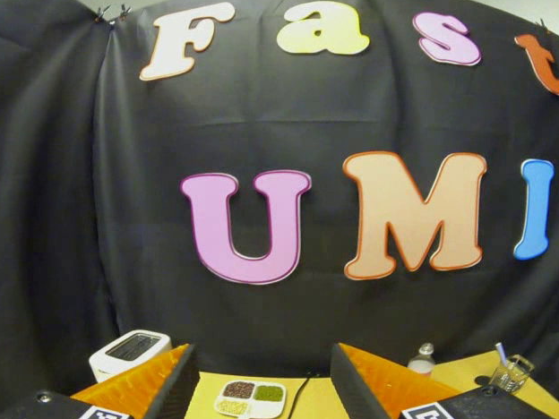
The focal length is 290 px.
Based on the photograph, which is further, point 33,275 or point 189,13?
point 189,13

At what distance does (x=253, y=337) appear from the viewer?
2.037 feet

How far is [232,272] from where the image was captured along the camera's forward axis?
625mm

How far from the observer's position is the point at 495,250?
0.55 meters

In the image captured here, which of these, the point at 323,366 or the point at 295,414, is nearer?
the point at 295,414

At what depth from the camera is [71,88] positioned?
55.7 centimetres

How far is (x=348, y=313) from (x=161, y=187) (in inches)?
21.78

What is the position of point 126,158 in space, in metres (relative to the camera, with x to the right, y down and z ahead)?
(-0.395, -0.155, 0.661)

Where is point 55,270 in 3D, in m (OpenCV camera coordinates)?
(-0.538, 0.162, 0.519)

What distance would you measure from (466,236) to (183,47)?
882 millimetres

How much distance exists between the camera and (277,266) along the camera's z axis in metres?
0.61

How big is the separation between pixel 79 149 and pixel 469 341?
120.5cm

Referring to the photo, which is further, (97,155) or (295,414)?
(97,155)

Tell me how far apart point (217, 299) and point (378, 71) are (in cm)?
71.7

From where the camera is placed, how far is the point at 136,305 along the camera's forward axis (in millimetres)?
685

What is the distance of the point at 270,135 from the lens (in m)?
0.60

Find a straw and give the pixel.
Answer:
(502, 352)

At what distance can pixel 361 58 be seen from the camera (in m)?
0.57

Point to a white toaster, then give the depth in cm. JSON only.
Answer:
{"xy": [128, 351], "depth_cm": 47.2}
